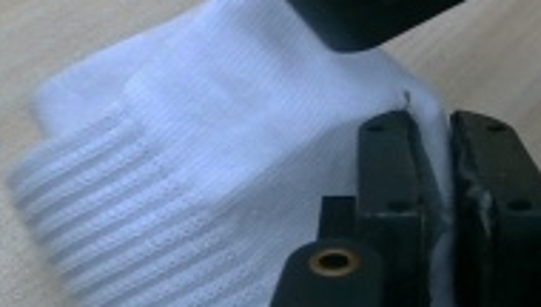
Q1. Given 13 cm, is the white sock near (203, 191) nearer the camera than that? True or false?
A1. True

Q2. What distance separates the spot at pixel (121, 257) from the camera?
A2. 9.1 cm

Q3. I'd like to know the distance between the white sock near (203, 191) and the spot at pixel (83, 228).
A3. 1.7 cm

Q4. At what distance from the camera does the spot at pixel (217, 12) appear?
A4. 9.7 cm

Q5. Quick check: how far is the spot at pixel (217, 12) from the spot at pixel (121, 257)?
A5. 3.8 cm

